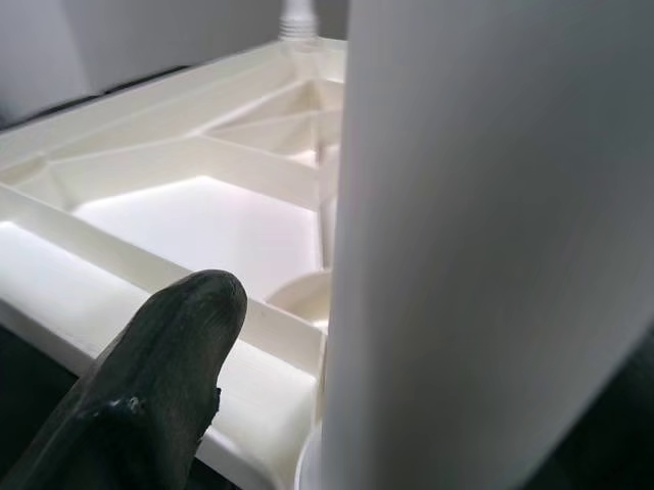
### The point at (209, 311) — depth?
approx. 7.4 cm

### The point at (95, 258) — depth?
approx. 16.9 cm

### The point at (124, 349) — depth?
approx. 6.4 cm

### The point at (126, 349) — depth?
approx. 6.4 cm

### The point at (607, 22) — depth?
approx. 9.3 cm

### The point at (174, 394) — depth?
approx. 6.2 cm

